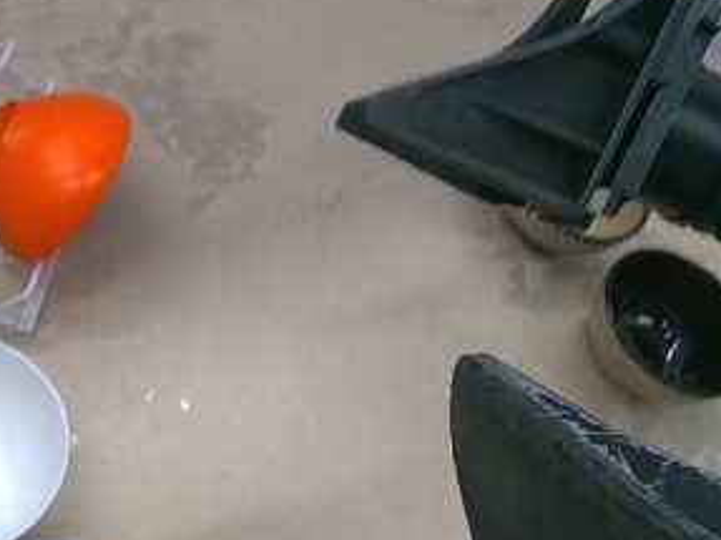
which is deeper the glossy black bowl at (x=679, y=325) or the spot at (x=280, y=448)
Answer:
the glossy black bowl at (x=679, y=325)
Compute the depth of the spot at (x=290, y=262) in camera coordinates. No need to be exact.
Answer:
68 cm
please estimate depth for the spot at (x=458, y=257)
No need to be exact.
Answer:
73 cm
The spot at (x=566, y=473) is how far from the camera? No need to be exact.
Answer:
10 cm
